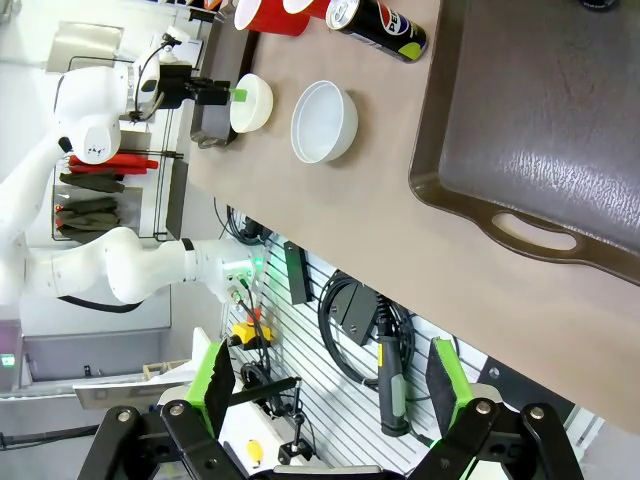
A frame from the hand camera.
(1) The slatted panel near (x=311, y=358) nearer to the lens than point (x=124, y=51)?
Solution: yes
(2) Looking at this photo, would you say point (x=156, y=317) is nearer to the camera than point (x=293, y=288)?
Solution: no
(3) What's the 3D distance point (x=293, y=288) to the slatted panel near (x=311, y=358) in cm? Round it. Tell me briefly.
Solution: ~17 cm
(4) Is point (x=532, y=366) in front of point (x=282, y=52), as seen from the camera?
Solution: yes
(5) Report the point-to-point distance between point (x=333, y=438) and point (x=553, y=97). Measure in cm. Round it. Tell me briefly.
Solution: Close to 77 cm.
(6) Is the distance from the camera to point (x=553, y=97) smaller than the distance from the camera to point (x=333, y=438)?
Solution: yes
